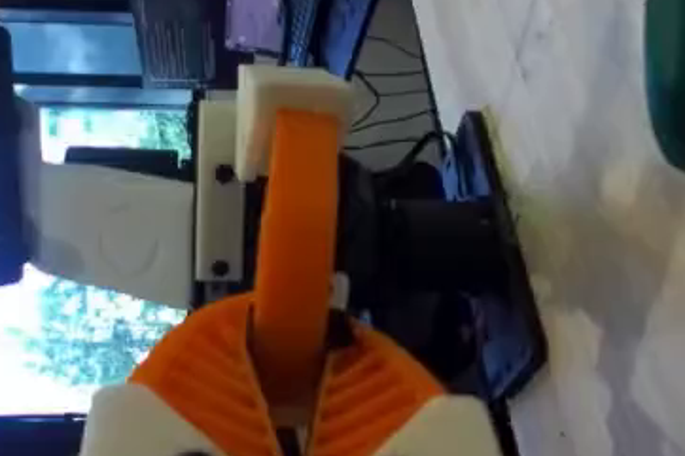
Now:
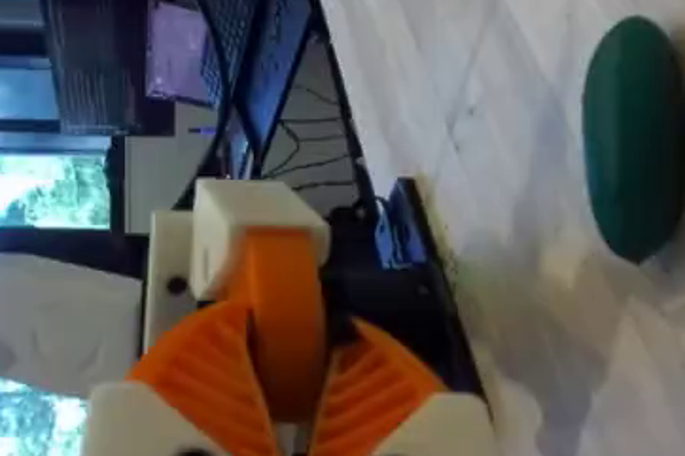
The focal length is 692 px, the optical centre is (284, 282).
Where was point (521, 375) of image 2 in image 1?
[579, 301]
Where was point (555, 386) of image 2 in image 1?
[610, 310]
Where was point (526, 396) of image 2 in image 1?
[584, 321]
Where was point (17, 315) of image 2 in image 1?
[84, 221]
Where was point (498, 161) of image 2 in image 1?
[564, 84]
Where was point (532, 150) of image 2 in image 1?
[599, 68]
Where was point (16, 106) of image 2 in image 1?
[101, 61]
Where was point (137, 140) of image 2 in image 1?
[217, 94]
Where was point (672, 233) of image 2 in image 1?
out of view
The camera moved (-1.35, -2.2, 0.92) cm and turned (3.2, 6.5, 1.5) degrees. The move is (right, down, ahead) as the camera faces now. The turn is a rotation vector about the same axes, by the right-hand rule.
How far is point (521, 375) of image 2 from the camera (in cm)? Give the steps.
Same point in image 1: (579, 301)
Lens distortion: small
Without the rotation = (579, 301) rotated by (-3.2, -6.5, -1.5) degrees = (492, 332)
Parallax in y = 332 - 375 = -43 px
Pixels from centre = 332 - 282 = 50 px
Depth = (focal length * move down - pixels from centre * move ahead) / parallax = (692 * (-2.2) - 50 * 0.92) / (-43) = (-1522.4 - 46) / (-43) = -1568.4 / (-43) = 36.5 cm
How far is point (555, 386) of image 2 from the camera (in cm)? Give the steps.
Same point in image 1: (610, 310)
Lens distortion: small
Without the rotation = (610, 310) rotated by (-3.2, -6.5, -1.5) degrees = (521, 340)
Parallax in y = 340 - 386 = -46 px
Pixels from centre = 340 - 282 = 58 px
Depth = (focal length * move down - pixels from centre * move ahead) / parallax = (692 * (-2.2) - 58 * 0.92) / (-46) = (-1522.4 - 53.36) / (-46) = -1575.76 / (-46) = 34.3 cm
